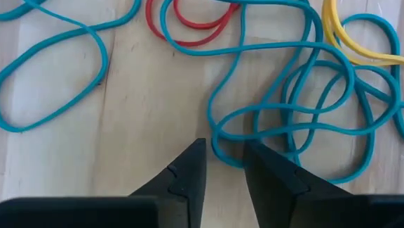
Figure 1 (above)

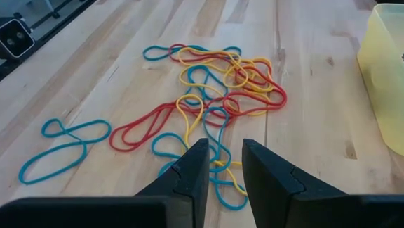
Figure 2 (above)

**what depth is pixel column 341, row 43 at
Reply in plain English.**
33.3 cm from the camera.

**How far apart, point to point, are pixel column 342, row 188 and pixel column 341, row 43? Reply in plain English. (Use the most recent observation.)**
~23.4 cm

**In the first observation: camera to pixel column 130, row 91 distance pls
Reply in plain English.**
Around 11.1 cm.

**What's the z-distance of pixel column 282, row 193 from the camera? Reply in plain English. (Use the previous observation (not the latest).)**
6.7 cm.

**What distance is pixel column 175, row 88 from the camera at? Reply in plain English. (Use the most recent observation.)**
29.0 cm from the camera.

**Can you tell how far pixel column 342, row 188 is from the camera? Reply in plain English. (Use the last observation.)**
Roughly 19.6 cm from the viewpoint.

